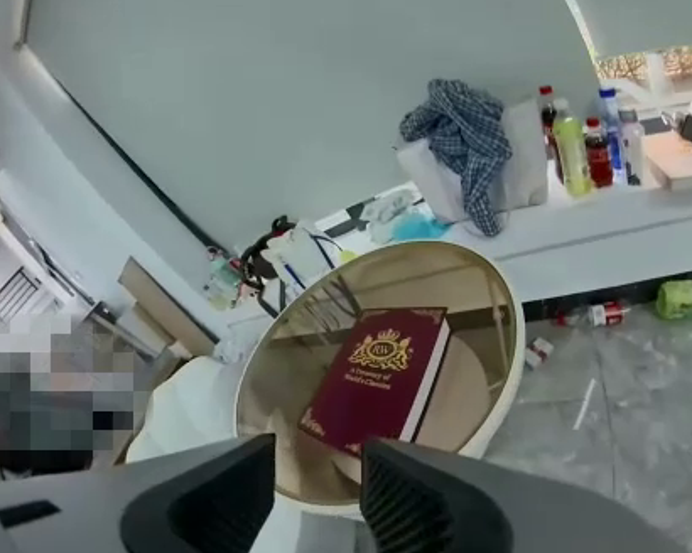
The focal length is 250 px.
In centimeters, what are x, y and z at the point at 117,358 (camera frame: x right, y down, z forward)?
(-223.8, 73.3, 185.3)

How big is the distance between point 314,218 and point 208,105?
58.7 cm

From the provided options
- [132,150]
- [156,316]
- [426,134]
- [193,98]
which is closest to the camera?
[426,134]

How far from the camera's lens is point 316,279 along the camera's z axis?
0.907 metres

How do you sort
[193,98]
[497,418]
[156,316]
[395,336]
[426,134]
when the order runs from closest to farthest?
[497,418] → [395,336] → [426,134] → [193,98] → [156,316]

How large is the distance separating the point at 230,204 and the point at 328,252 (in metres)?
0.557

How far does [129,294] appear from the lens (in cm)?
161.9

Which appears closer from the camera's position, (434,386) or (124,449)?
(434,386)

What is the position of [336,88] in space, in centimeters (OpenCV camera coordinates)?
(-1.6, -54.6, 67.6)

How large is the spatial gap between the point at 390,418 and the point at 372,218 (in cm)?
65.9

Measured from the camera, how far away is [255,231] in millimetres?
1150

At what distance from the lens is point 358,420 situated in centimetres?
27.9

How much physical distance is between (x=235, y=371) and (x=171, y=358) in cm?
173.7

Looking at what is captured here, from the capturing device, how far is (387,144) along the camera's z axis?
74.8 centimetres

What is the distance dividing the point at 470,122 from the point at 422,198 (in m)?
0.315

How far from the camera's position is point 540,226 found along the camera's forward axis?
571mm

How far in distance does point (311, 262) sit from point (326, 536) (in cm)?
79.0

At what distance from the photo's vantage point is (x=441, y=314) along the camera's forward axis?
0.340 meters

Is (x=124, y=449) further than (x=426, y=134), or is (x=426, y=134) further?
(x=124, y=449)

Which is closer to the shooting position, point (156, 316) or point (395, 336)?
point (395, 336)

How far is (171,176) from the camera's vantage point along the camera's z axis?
1059 millimetres

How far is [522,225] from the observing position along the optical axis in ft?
1.927

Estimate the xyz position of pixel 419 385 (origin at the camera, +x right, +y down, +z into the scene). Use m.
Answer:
(0.088, 0.124, 0.277)
